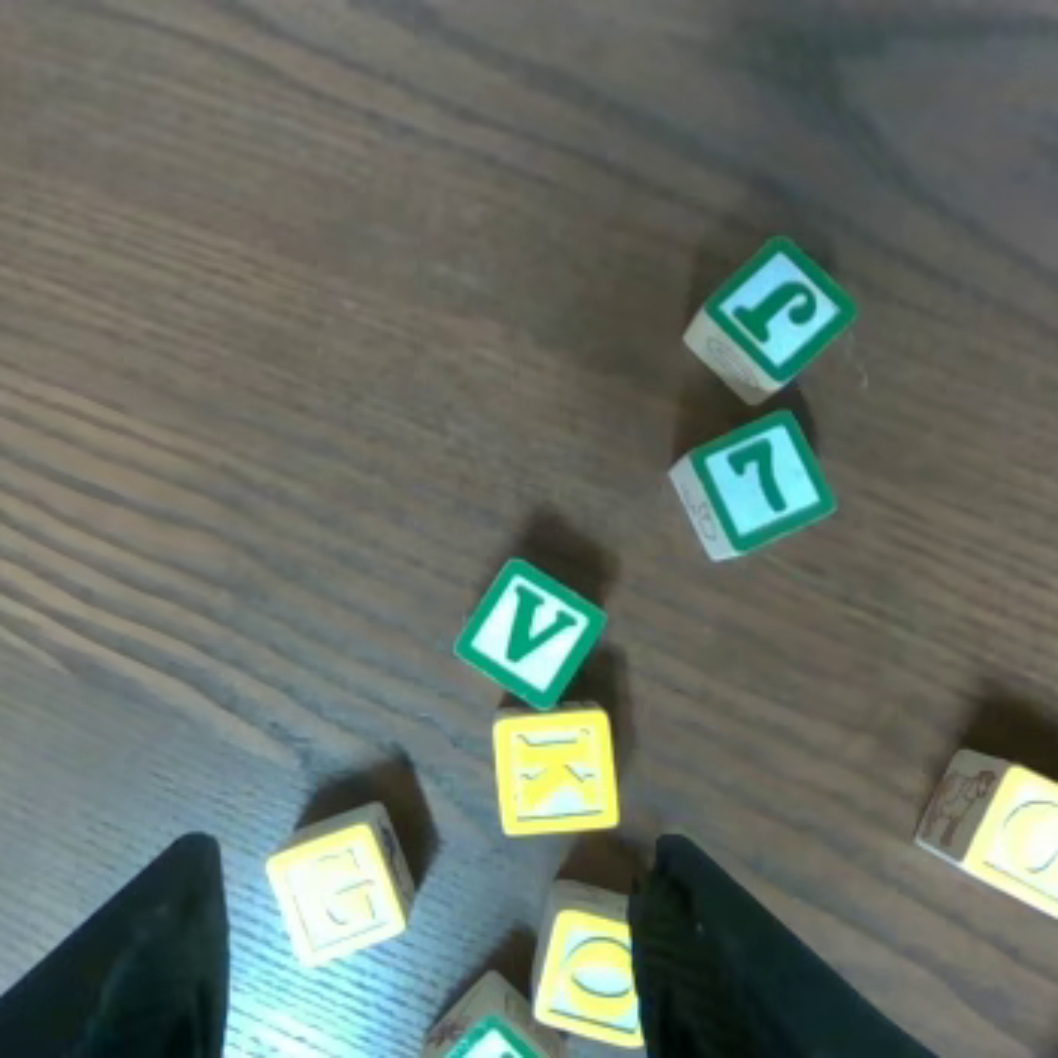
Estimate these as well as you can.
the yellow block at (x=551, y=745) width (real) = 1.2 inches
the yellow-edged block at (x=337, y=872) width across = 1.3 inches
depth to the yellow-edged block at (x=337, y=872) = 10.1 inches
